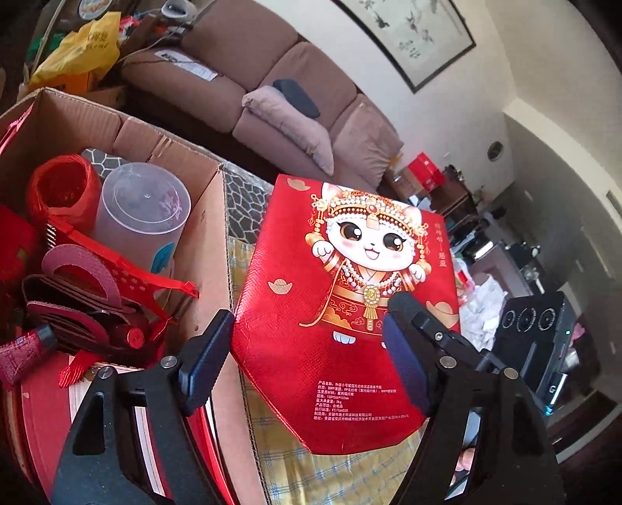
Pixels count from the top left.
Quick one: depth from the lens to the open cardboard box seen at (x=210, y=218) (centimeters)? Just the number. 20.2
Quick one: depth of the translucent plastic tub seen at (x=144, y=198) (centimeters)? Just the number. 16.1
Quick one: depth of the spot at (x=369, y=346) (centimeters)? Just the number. 12.7
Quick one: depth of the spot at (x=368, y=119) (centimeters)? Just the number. 151.8
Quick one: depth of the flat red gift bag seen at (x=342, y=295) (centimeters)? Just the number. 13.9
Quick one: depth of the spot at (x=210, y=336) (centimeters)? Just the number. 8.8
